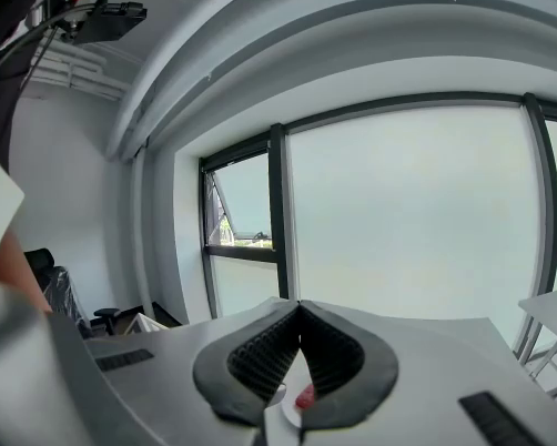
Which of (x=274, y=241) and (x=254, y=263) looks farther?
(x=254, y=263)

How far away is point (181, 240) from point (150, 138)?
1147 millimetres

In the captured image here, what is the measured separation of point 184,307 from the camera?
1.398 m

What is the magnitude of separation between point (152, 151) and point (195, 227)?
111.2 centimetres

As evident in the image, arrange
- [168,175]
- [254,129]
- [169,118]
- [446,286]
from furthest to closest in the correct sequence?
1. [168,175]
2. [169,118]
3. [254,129]
4. [446,286]

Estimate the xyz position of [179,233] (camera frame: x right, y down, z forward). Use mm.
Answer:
(-855, 93, 1358)

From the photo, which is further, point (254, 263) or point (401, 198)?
point (254, 263)

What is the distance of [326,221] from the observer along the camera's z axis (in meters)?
0.965

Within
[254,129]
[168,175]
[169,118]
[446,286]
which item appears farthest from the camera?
[168,175]

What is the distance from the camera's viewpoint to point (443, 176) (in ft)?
1.952

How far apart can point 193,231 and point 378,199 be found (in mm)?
1487

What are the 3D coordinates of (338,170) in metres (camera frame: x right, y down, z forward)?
(0.346, -0.306, 0.900)

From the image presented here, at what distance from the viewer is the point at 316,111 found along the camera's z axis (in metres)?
0.858

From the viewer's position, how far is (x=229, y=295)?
1.508 m

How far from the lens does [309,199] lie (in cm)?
101.7

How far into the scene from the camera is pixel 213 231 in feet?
5.237

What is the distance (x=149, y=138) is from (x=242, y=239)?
1490 mm

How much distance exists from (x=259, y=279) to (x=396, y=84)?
4.914 ft

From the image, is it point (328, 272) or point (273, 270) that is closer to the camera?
point (328, 272)

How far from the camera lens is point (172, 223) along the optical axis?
53.51 inches

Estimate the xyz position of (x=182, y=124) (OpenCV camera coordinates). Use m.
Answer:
(-0.849, -0.836, 1.247)

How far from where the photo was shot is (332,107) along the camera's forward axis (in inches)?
31.63

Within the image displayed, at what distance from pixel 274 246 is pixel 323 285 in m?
0.399
